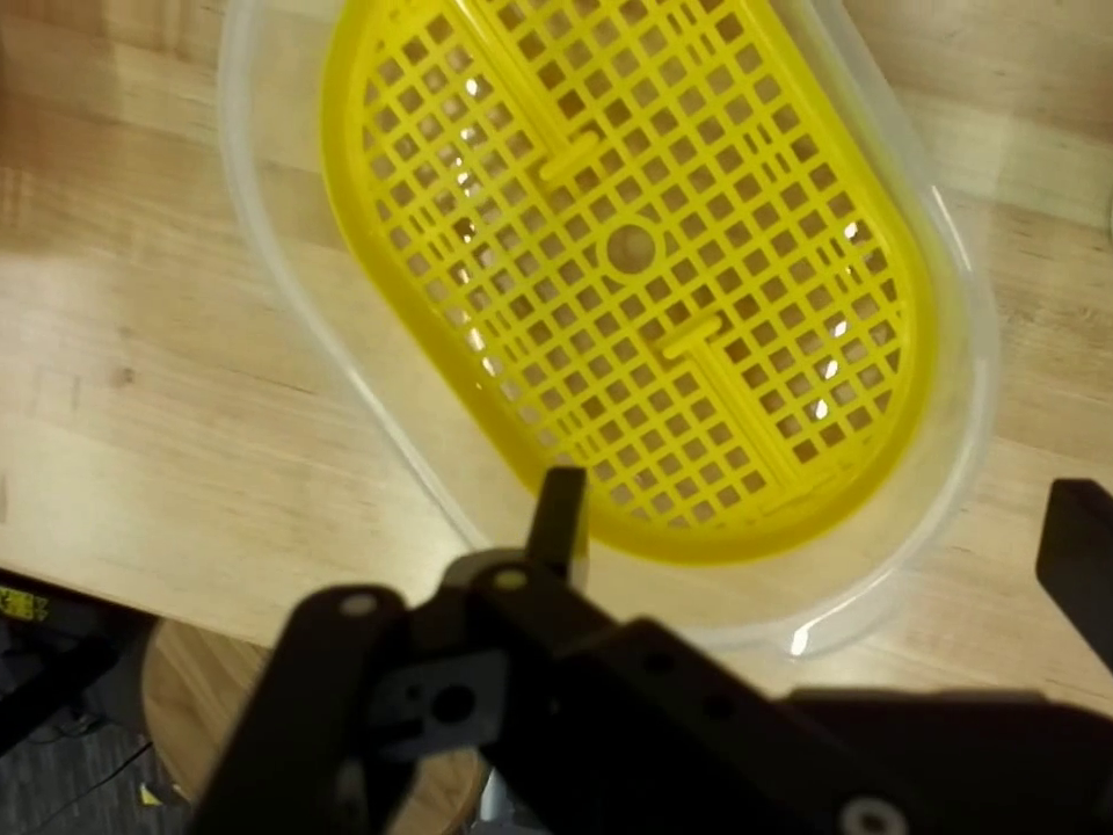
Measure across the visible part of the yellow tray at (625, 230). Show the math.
True size ≈ 16.4 cm
Opposite edges: (436, 362), (834, 106)
Size in the image = √((834 − 436)² + (362 − 106)²) = 473 px
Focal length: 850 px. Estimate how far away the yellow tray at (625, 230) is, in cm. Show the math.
Depth = focal length × true size ÷ size in the image = 850 × 16.4 ÷ 473 = 29.5 cm
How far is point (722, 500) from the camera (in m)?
0.314
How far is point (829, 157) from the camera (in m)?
0.270
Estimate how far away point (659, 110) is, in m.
0.280
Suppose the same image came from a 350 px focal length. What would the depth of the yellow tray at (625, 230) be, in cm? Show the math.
Depth = focal length × true size ÷ size in the image = 350 × 16.4 ÷ 473 = 12.1 cm
